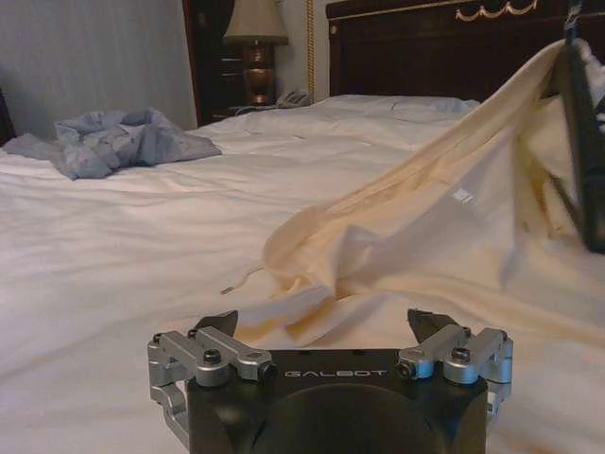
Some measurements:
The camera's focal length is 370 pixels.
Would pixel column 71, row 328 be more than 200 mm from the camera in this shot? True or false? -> True
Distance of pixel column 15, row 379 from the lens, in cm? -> 26.4 cm
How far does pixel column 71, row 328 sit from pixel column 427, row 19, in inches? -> 83.2 in
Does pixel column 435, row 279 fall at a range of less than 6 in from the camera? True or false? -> False
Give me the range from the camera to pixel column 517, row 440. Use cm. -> 21.2 cm
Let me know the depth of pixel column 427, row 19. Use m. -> 1.875 m
